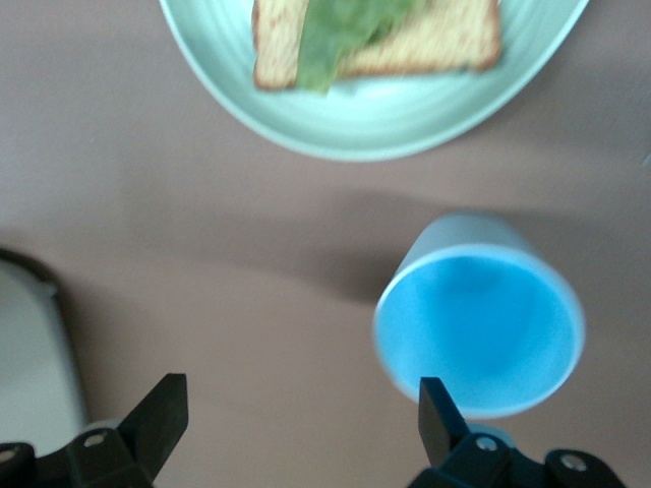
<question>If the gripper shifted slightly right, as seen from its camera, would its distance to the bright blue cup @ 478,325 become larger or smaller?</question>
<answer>smaller</answer>
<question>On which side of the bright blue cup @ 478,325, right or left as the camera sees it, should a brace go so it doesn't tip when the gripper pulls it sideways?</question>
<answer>left</answer>
